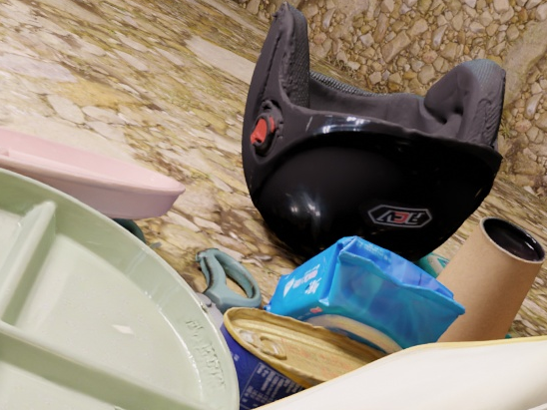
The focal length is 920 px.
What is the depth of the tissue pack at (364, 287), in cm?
62.9
